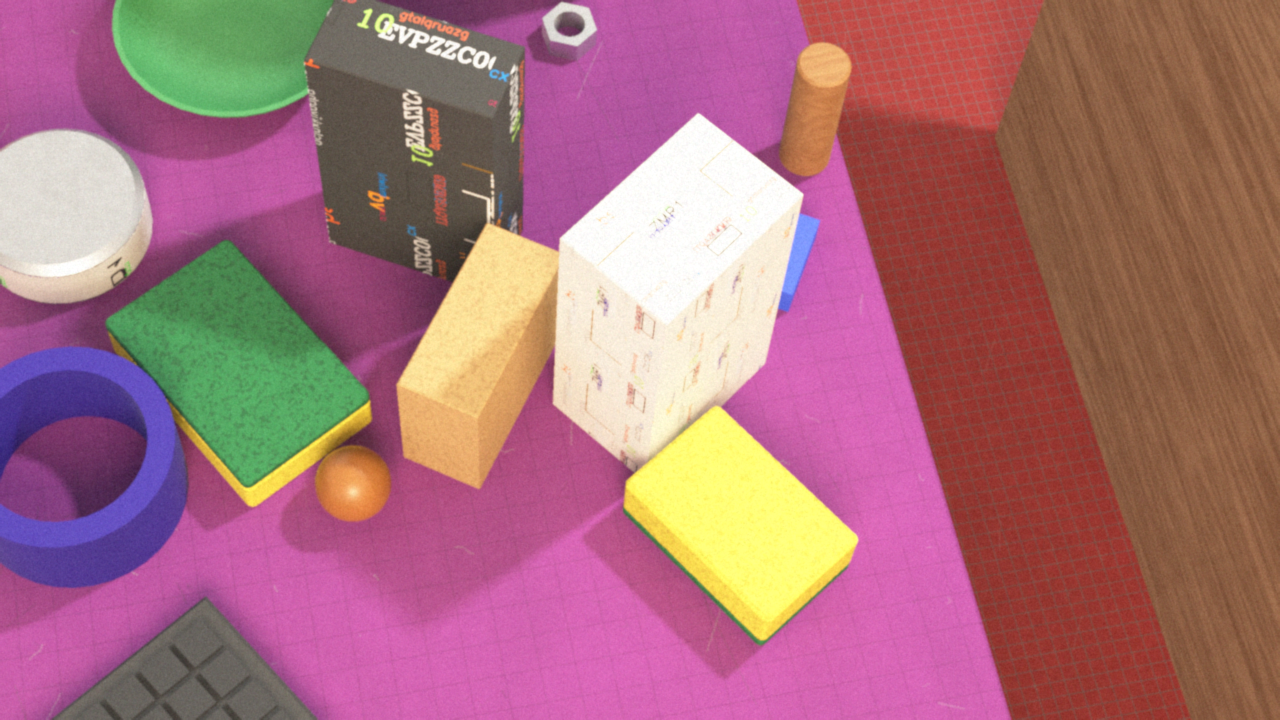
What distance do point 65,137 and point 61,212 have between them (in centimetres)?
4.3

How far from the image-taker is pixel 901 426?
1.054 meters

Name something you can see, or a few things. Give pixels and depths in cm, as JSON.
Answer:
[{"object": "can", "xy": [69, 216], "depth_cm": 104.3}, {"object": "sponge", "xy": [738, 525], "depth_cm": 98.8}]

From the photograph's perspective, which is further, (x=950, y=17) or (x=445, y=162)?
(x=950, y=17)

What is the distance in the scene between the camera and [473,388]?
964 mm

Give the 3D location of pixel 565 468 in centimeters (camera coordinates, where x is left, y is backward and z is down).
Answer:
(3.6, -103.4, 5.2)

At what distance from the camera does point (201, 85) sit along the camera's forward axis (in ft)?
3.675

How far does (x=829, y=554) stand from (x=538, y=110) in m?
0.298

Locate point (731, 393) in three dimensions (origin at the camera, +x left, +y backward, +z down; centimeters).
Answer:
(-4.5, -105.2, 1.6)

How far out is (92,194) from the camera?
105.0cm

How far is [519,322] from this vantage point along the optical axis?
3.217ft

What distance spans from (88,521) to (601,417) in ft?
0.783

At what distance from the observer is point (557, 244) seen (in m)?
1.092

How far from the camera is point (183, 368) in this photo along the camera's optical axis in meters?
1.017

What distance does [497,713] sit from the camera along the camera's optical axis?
0.975 meters

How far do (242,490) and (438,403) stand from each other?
0.111 meters

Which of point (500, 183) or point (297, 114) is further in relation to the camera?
point (297, 114)

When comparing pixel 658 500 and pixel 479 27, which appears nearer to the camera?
pixel 658 500
